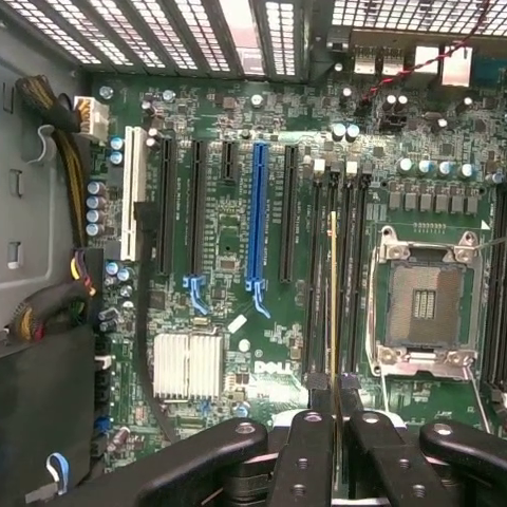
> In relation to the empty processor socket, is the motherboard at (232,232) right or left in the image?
left
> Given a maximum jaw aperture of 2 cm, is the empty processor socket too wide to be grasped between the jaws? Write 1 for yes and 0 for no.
1
